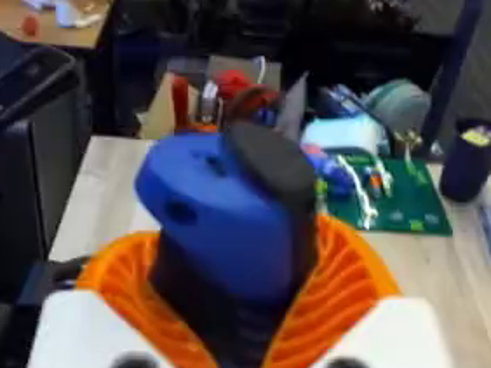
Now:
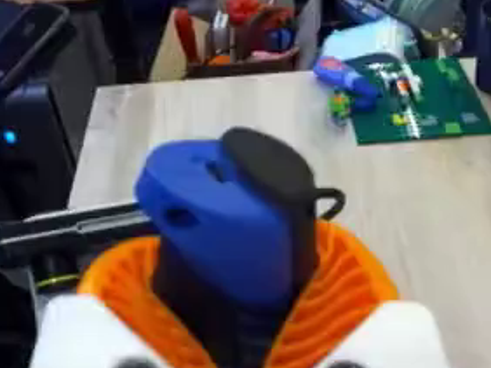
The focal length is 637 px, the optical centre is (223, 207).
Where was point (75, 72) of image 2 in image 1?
[55, 112]
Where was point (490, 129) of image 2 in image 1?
[448, 232]
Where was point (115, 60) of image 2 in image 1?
[93, 106]
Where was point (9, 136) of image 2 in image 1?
out of view
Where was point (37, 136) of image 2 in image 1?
[8, 168]
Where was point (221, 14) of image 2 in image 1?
[212, 86]
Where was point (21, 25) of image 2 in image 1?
[26, 65]
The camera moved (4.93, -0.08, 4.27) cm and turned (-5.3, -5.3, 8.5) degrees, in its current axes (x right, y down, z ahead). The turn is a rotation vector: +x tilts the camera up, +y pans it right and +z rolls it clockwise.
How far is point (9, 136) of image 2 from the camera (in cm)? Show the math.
Match in image 1: out of view, so can't triangulate
Depth by eye ~ 139.9 cm
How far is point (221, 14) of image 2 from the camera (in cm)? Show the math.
Match in image 1: (212, 86)
Lens distortion: small
Corrected for the turn = (212, 86) rotated by (5.3, 5.3, -8.5) degrees = (249, 22)
Parallax in x = 249 - 221 = 28 px
Pixels from centre = 249 - 223 = 26 px
Depth = (focal length * move right - pixels from centre * move ahead) / parallax = (637 * 4.93 - 26 * 4.27) / 28 = (3140.41 - 111.02) / 28 = 3029.39 / 28 = 108.2 cm
